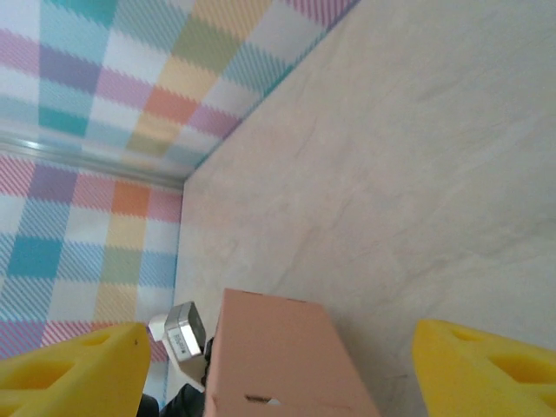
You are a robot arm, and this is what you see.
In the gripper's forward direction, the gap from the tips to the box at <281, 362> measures 10 cm.
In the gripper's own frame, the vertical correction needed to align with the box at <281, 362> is 13 cm down.
